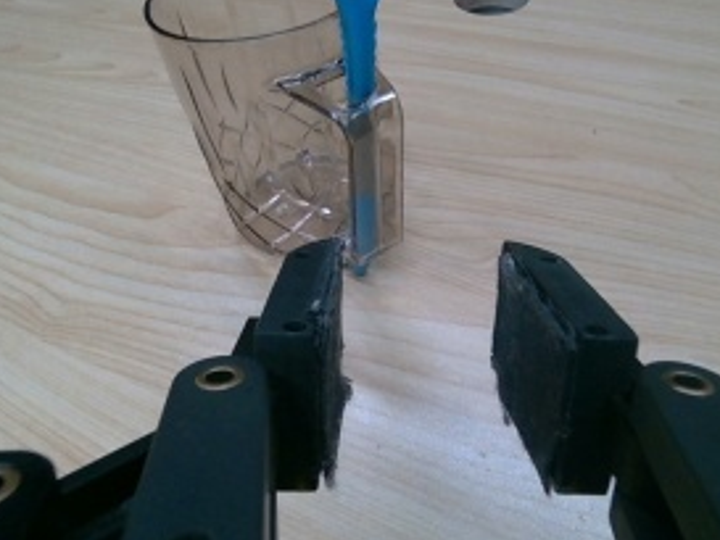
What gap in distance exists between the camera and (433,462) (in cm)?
18.1

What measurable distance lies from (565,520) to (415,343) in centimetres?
7.6

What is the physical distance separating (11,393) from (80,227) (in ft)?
0.291

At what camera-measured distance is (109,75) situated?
0.370 m

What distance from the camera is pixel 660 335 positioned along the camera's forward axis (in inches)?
7.92

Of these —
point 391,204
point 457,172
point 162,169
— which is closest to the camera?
point 391,204

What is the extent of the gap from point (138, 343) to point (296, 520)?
0.097 metres

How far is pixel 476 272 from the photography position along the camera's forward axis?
0.229 meters

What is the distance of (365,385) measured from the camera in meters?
0.202

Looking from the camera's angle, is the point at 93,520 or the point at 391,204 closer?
the point at 93,520

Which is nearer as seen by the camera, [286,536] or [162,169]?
[286,536]

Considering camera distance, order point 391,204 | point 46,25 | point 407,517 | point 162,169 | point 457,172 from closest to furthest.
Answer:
point 407,517 → point 391,204 → point 457,172 → point 162,169 → point 46,25

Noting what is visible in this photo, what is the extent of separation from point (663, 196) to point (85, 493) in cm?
25.1

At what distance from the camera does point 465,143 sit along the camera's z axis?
0.285 metres

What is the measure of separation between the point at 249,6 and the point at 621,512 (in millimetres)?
222

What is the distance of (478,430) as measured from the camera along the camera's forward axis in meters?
0.186

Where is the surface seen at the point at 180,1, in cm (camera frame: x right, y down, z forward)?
(-6.5, -9.8, 21.0)

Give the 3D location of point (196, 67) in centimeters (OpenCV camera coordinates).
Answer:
(-5.0, -6.3, 17.8)

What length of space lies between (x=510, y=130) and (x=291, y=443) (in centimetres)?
24.5

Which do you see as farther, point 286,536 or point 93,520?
point 286,536

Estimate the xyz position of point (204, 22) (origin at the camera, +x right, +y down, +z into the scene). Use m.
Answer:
(-0.060, -0.096, 0.222)

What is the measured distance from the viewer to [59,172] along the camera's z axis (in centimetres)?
30.6

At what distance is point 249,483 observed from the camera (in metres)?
0.055
